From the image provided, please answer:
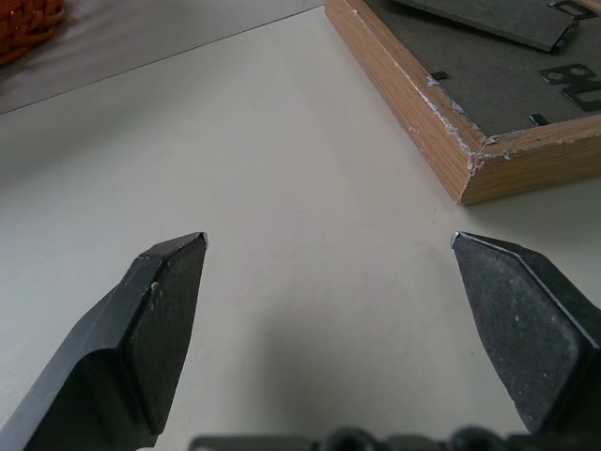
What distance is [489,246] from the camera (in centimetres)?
8.6

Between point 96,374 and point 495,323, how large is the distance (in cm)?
7.9

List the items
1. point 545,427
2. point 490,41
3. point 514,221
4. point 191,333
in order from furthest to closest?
point 490,41 > point 514,221 > point 191,333 > point 545,427

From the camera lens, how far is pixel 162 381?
0.235 ft

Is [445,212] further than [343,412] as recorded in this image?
Yes

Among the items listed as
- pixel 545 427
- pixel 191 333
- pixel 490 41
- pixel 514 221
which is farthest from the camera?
pixel 490 41

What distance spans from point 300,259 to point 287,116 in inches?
3.15

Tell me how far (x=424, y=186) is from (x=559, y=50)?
9.2 cm

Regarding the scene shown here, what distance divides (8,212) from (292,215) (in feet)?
0.403

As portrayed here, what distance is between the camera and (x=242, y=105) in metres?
0.184

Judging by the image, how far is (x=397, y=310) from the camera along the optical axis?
0.116 m

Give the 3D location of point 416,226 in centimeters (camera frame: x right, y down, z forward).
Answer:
(4.1, 0.0, 13.2)

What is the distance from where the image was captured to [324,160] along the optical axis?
156mm

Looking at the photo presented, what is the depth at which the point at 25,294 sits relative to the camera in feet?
0.427

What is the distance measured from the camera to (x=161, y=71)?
0.215m

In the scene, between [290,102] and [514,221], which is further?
[290,102]

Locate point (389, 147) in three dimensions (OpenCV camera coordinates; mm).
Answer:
(38, -34, 157)

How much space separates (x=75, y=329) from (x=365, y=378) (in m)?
0.074

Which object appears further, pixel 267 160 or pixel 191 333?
pixel 267 160

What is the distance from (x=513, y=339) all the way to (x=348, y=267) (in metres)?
0.059

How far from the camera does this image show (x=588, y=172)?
128 mm

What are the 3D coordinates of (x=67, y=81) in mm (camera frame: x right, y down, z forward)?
(-138, -86, 215)

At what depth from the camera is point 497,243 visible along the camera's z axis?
86mm
